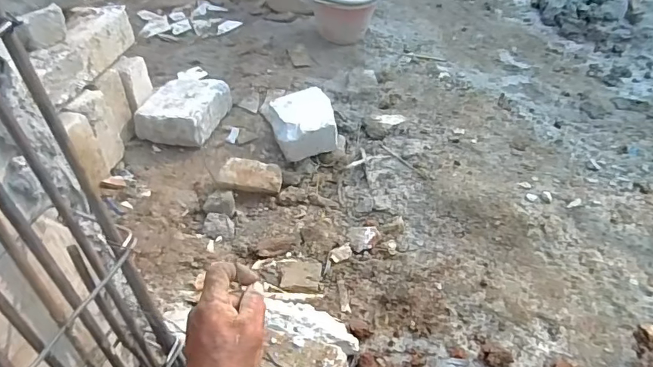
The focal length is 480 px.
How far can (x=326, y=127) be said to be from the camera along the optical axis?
1.305 m

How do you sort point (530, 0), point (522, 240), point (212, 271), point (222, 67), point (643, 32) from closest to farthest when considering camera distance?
1. point (212, 271)
2. point (522, 240)
3. point (222, 67)
4. point (643, 32)
5. point (530, 0)

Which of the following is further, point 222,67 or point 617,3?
point 617,3

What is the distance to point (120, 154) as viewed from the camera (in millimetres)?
1319

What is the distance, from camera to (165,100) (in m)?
1.396

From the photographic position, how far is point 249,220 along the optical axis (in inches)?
48.10

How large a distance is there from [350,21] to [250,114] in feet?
1.954

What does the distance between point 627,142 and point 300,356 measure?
1.150 m

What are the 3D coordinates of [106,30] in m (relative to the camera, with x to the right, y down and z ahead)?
(-0.594, -0.414, 1.292)

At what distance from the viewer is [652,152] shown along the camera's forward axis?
132.0cm

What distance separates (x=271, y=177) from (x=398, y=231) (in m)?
0.369

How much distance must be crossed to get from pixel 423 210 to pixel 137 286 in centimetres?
77.1

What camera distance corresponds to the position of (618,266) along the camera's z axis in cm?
97.4

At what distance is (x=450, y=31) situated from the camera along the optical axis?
6.912 feet

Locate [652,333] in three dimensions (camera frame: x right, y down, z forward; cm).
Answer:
(59.2, 27.3, 86.9)

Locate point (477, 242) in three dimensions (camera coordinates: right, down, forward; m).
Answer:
(0.332, 0.129, 1.053)

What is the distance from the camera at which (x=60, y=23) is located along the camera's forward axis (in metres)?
1.199

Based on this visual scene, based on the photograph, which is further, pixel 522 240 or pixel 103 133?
pixel 103 133

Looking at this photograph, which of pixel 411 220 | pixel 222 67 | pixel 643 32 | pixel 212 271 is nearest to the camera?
pixel 212 271

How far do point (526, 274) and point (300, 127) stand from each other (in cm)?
66.4

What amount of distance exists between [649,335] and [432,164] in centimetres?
58.6

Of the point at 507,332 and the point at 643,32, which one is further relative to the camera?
the point at 643,32

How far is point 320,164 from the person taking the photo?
134.0 centimetres
